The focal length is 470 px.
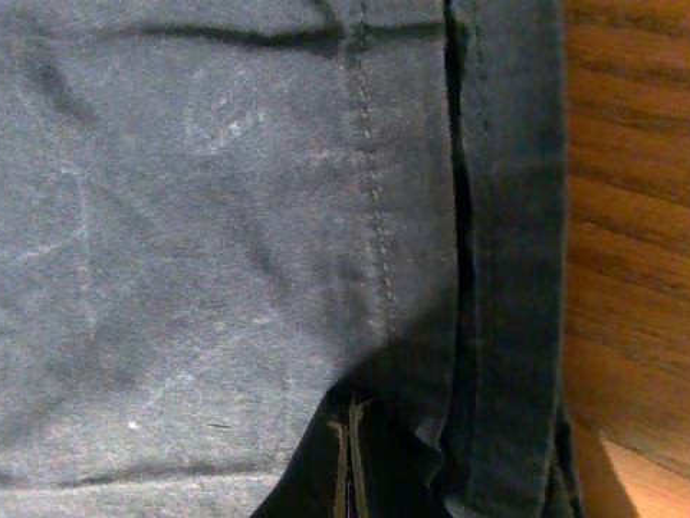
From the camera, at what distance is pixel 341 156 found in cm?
8.1

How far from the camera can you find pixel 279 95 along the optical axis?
81 mm

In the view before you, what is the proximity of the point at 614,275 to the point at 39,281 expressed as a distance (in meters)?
0.125

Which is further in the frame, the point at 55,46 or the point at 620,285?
the point at 55,46

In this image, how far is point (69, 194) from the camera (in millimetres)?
105

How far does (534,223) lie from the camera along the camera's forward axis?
72mm

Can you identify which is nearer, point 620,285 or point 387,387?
point 620,285

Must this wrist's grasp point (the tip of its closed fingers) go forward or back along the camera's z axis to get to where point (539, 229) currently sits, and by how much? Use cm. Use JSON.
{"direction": "back", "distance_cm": 2.3}

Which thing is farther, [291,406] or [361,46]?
[291,406]

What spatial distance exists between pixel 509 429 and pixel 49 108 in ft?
0.371

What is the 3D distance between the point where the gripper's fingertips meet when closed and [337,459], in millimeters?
27

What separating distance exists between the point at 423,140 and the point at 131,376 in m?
0.088

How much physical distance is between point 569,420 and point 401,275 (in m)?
0.038

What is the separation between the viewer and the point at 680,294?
67 mm

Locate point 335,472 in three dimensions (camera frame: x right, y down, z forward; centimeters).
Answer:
(-0.1, 3.0, 6.5)

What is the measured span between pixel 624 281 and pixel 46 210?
11.9cm

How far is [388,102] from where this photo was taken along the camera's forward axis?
0.247ft

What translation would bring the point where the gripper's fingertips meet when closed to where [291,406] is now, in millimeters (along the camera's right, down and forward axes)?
(-11, -3, 6)

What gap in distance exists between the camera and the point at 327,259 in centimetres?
8.8

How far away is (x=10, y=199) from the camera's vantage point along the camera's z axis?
0.111 meters

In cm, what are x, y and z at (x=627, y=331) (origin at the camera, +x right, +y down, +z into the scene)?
(4.4, 1.1, 7.1)

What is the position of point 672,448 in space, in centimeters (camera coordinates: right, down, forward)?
(5.3, 3.1, 7.5)

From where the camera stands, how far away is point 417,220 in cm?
8.0

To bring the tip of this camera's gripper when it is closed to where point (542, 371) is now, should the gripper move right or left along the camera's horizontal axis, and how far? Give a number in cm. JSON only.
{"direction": "right", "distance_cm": 3.3}

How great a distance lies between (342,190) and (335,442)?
0.138 ft
